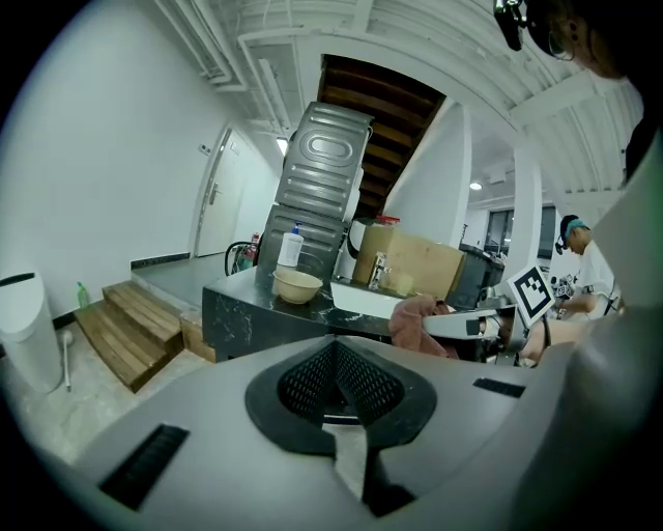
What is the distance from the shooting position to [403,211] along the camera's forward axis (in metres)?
1.947

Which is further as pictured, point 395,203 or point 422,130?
point 395,203

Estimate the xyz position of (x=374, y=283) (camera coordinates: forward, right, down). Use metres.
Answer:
(0.746, 0.207, 0.102)

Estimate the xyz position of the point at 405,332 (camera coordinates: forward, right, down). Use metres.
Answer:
(0.194, 0.101, 0.096)

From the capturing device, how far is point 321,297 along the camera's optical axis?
42.6cm

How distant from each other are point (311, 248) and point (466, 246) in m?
1.333

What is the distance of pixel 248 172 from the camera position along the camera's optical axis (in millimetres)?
2618

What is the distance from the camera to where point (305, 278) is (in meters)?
0.403

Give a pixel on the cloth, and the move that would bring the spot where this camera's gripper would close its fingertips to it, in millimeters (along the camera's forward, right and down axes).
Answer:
[419, 322], offset (81, 111, 28)

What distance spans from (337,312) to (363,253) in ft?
2.945

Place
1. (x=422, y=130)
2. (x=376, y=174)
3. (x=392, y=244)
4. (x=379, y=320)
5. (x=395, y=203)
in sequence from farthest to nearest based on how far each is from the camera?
1. (x=395, y=203)
2. (x=376, y=174)
3. (x=422, y=130)
4. (x=392, y=244)
5. (x=379, y=320)

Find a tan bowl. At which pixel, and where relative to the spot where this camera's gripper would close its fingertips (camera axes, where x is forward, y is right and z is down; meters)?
[296,286], offset (0.203, -0.080, -0.004)

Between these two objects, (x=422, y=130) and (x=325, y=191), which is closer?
(x=325, y=191)

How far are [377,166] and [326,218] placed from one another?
5.422 ft

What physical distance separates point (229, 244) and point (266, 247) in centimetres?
243.2

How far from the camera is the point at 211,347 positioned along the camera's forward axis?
28.5 centimetres

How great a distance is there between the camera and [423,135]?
1366 millimetres

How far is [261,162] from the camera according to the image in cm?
292.9

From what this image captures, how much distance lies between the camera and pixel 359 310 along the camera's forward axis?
41.3cm
